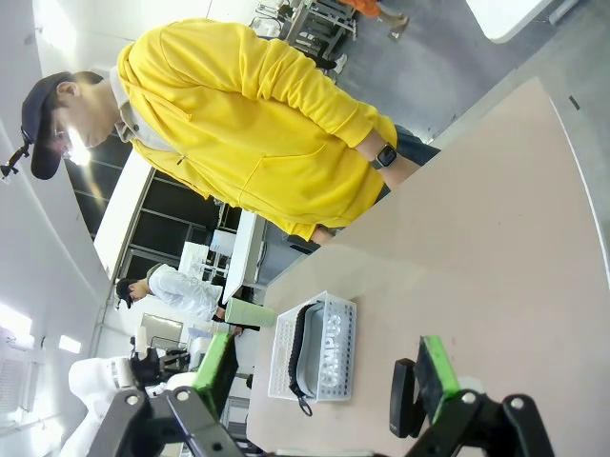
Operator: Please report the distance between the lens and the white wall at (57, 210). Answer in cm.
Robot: 275.3 cm.
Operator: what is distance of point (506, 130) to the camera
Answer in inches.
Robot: 15.8 in.
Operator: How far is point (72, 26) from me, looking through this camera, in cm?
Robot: 275.7 cm.
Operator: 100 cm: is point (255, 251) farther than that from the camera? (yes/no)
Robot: Yes.
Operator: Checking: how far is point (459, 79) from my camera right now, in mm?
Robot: 1864 mm.
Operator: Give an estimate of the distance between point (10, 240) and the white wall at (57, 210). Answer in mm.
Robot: 835 mm.
